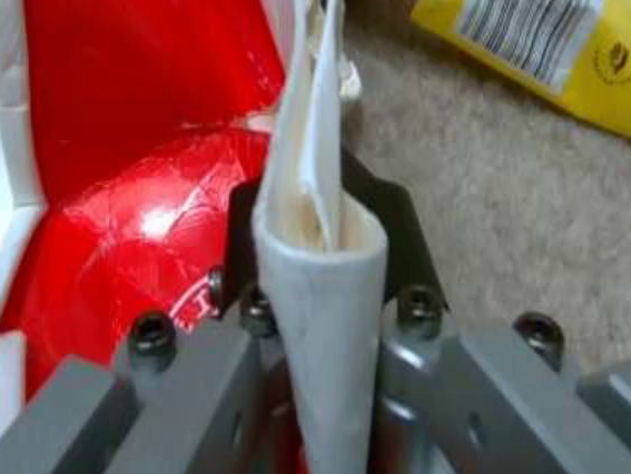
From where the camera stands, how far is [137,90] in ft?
0.418

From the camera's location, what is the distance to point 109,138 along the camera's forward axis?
127mm

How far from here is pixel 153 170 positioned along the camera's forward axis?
130 millimetres

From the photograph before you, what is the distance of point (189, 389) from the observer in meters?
0.072

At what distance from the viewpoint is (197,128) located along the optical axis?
13.4 cm

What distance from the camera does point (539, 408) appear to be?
7.2cm

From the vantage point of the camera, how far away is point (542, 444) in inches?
2.66

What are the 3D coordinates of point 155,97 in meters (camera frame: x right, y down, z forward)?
(-0.040, -0.026, 0.129)

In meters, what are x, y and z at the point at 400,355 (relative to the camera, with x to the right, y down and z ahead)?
(0.013, 0.014, 0.092)

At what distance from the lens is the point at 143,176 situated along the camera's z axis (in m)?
0.130
